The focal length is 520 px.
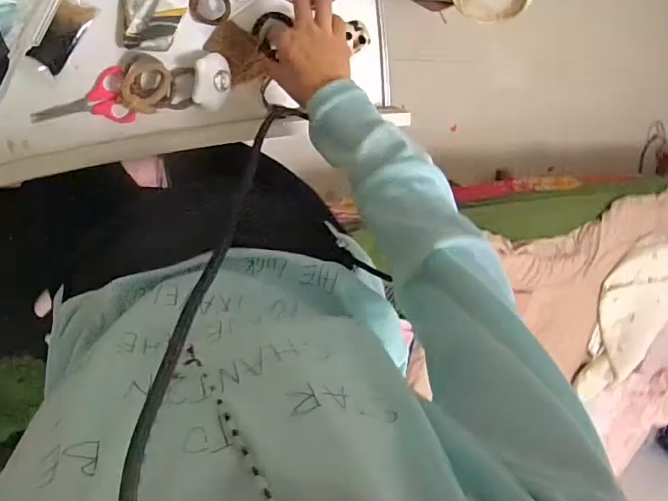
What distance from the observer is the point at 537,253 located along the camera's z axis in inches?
44.15

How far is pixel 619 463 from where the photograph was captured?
1577 mm

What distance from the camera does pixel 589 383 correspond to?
1.42 meters

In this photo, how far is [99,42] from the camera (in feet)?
1.53

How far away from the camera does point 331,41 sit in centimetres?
46.4

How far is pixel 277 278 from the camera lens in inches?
16.18

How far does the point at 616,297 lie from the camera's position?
1287mm

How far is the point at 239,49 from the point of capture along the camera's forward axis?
521 millimetres
